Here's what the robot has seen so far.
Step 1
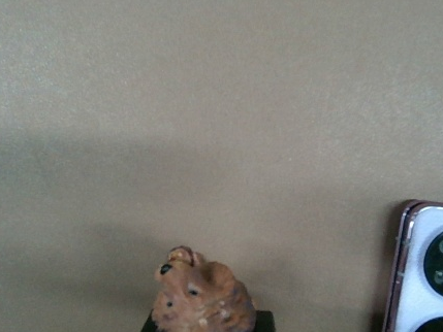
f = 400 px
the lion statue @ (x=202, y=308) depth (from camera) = 0.13 m
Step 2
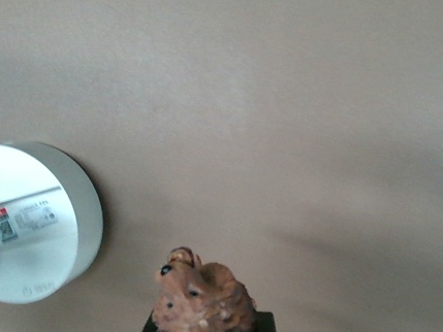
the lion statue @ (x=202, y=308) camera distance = 0.11 m
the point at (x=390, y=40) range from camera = 0.26 m
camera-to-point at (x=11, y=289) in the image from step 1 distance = 0.19 m
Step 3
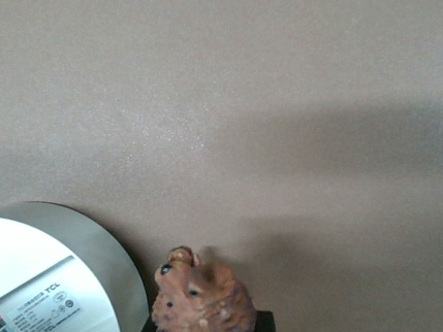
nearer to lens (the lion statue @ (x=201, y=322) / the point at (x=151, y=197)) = The lion statue @ (x=201, y=322)
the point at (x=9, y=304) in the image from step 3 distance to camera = 0.19 m
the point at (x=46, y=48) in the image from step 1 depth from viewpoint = 0.18 m
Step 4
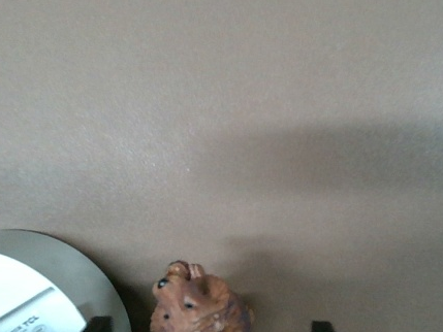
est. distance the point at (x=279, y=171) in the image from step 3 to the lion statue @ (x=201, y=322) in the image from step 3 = 0.09 m
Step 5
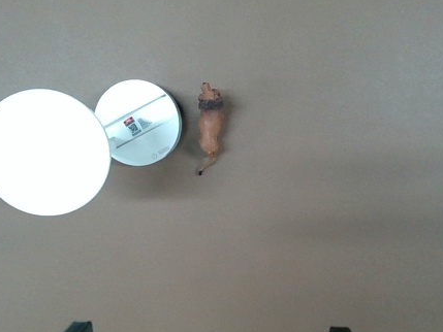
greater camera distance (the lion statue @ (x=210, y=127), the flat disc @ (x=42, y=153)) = The lion statue
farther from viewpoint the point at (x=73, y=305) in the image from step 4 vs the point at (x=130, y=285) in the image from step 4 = The point at (x=130, y=285) in the image from step 4
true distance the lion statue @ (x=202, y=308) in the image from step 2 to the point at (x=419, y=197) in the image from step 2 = 0.20 m
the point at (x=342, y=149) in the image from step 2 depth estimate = 0.27 m
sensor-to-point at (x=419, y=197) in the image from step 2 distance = 0.26 m
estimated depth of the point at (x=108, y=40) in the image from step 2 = 0.29 m
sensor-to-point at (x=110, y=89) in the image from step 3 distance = 0.20 m
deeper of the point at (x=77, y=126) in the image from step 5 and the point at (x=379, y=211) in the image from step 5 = The point at (x=379, y=211) in the image from step 5
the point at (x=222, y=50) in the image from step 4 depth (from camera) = 0.19 m
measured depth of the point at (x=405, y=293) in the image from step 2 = 0.27 m
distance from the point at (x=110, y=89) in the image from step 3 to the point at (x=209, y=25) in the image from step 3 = 0.06 m
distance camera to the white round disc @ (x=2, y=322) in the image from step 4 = 0.17 m
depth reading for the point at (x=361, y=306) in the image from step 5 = 0.62 m
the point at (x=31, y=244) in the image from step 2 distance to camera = 0.29 m
